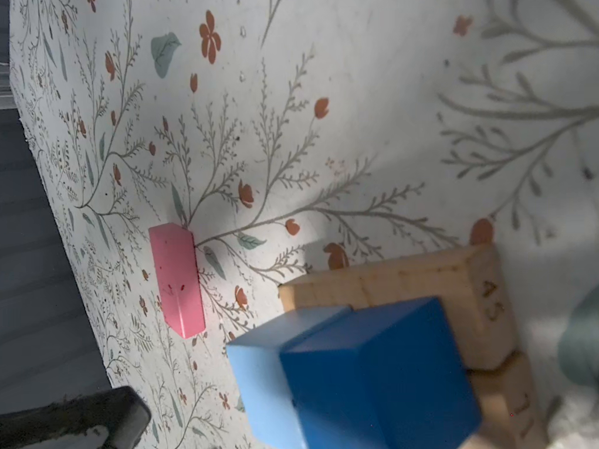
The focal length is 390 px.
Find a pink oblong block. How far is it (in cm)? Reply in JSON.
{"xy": [171, 240], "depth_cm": 22.1}
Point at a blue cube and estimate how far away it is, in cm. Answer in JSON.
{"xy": [389, 414], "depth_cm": 7.8}
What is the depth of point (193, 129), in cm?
19.2
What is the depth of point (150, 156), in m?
0.240
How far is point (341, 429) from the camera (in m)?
0.086
